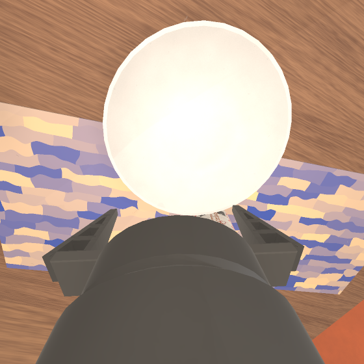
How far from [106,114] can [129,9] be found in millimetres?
89

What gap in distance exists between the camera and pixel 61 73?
0.173 meters

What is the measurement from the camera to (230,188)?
0.693 ft

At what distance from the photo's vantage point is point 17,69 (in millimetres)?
169

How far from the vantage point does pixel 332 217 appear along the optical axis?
26.6cm

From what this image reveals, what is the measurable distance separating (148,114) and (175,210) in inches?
3.97

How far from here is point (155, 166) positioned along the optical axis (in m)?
0.206

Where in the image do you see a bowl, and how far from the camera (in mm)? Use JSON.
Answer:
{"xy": [197, 117], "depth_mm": 192}

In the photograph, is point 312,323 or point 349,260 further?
point 312,323

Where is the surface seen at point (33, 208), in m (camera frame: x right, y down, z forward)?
(-0.177, 0.032, 0.227)

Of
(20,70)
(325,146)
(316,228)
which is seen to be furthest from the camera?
(316,228)

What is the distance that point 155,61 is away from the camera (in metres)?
0.155

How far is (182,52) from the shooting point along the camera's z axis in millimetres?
155

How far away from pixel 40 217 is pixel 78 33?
0.202 meters

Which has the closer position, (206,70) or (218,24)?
(218,24)

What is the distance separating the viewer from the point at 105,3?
15.4 cm

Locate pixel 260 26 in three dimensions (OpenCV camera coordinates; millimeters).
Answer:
(70, -137, 169)

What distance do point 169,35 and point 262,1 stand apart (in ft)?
0.302
